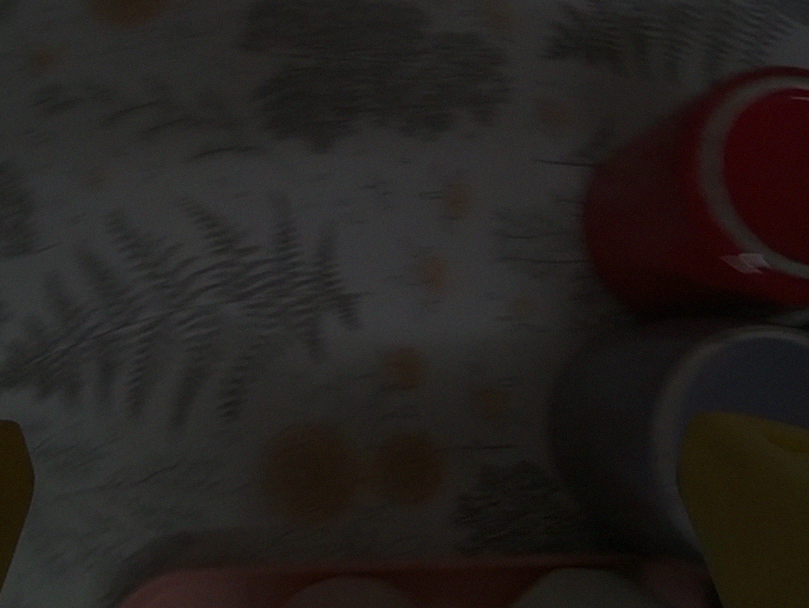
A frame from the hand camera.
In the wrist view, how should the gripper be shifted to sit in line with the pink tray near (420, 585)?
2.8 cm to the right / 16.7 cm down

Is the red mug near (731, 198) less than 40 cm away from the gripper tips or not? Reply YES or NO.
YES

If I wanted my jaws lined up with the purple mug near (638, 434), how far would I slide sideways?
8.9 cm to the right

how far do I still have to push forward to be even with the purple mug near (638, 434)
7.9 cm

